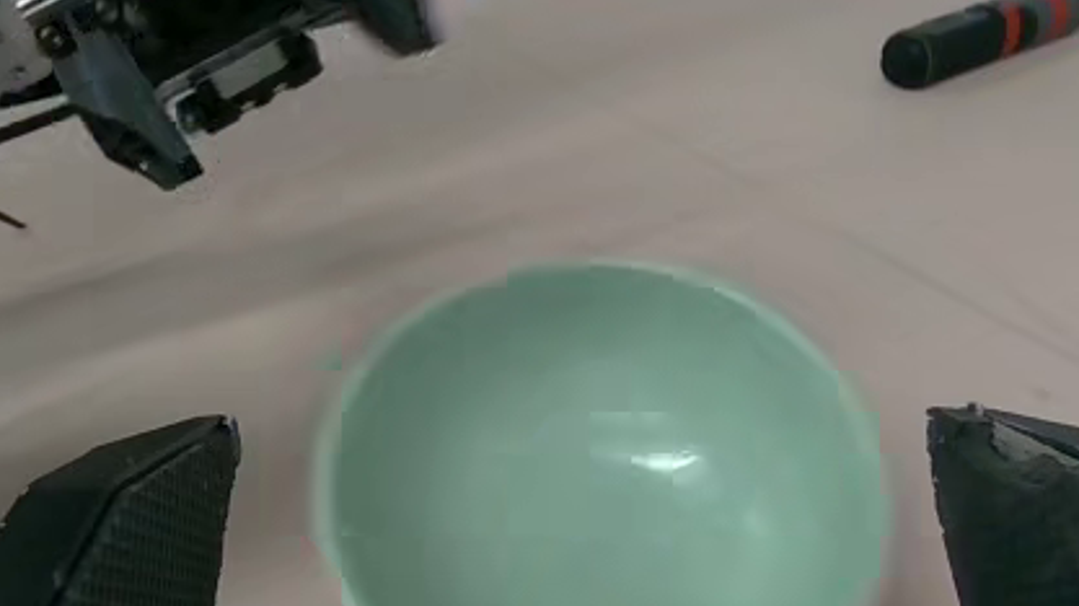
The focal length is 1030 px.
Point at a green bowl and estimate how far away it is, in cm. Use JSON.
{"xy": [601, 516], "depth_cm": 29.5}
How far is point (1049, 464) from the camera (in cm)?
8.0
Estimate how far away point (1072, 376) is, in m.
0.352
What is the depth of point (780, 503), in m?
0.276
